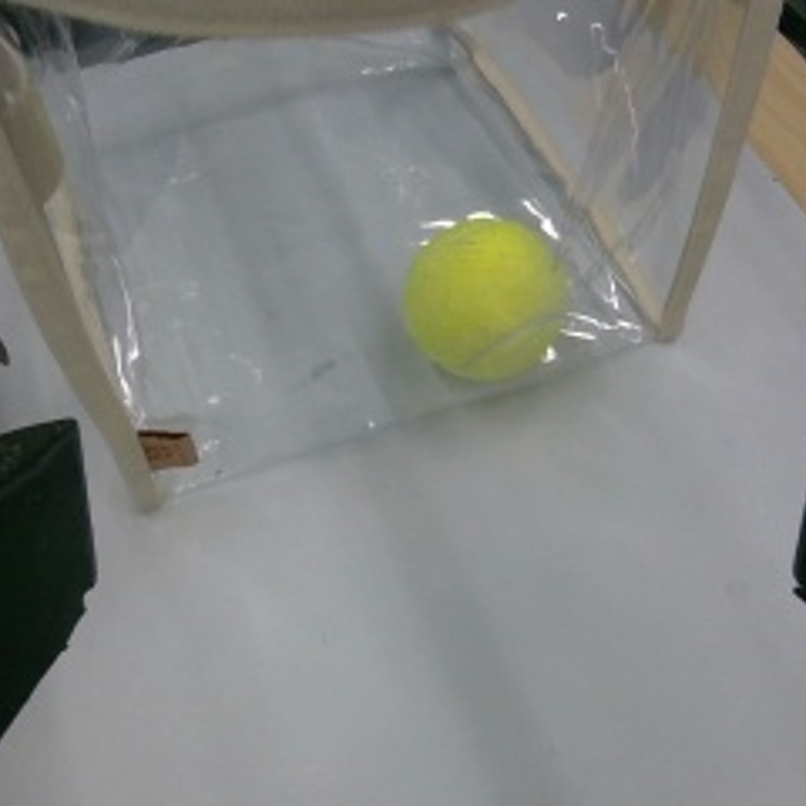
The bright yellow tennis ball has a width of 0.063 m.
The small brown label sits 0.253 m from the camera.
